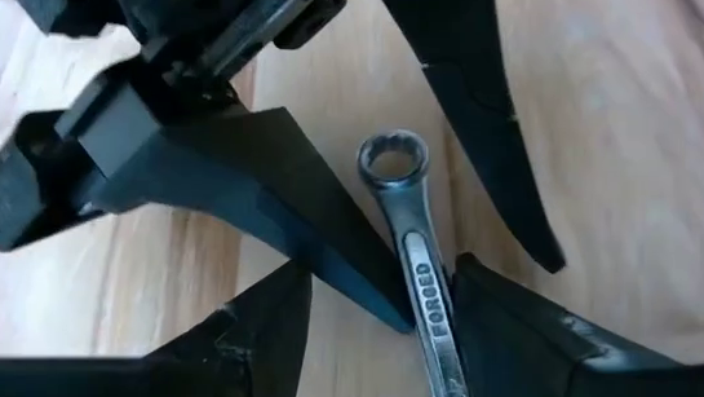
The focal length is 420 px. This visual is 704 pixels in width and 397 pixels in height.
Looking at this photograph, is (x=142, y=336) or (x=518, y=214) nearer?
(x=518, y=214)

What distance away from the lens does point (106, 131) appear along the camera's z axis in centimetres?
9.2

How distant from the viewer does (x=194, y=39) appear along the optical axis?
0.091 m

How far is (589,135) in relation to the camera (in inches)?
3.84

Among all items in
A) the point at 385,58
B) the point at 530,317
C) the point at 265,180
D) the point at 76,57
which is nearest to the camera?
the point at 530,317

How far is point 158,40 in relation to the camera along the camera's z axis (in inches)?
3.47

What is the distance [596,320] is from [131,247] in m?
0.139

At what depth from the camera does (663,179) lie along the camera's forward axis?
8.9 cm

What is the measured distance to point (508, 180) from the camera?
87 millimetres

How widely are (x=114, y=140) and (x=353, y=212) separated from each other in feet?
0.187

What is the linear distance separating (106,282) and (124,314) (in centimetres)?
1.6

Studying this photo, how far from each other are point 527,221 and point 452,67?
0.036 meters

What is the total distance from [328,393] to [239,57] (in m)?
0.083

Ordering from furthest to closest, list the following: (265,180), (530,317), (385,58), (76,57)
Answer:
(76,57) → (385,58) → (265,180) → (530,317)

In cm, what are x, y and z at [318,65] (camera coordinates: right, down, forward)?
(-1.1, -4.3, 13.6)

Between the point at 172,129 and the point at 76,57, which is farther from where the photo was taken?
the point at 76,57

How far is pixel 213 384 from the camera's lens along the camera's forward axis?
47 mm

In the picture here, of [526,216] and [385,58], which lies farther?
[385,58]

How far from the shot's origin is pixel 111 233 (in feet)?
0.486

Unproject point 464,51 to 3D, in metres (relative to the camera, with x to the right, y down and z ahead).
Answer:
(0.021, -0.027, 0.078)

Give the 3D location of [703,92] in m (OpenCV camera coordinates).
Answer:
(0.076, -0.023, 0.092)

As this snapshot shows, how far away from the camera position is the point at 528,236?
9.0 cm
